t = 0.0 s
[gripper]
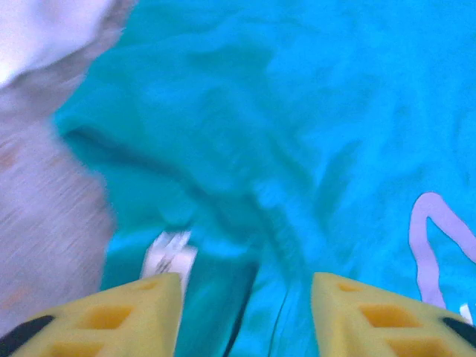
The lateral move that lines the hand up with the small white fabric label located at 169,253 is 27 millimetres to the left.
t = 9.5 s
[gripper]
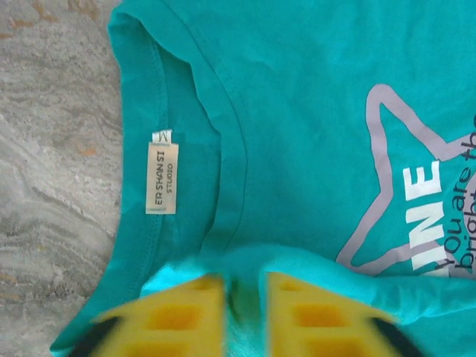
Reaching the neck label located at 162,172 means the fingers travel 46 millimetres to the left, 5 millimetres up and 79 millimetres forward.
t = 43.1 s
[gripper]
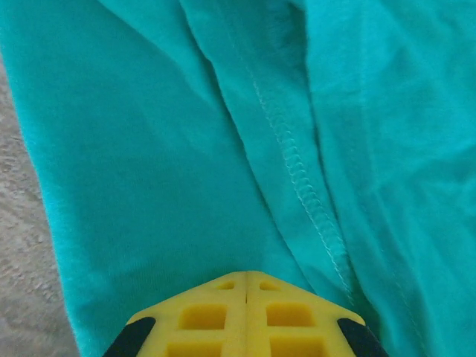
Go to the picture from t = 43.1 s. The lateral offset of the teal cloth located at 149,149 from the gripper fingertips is 30 millimetres to the left.
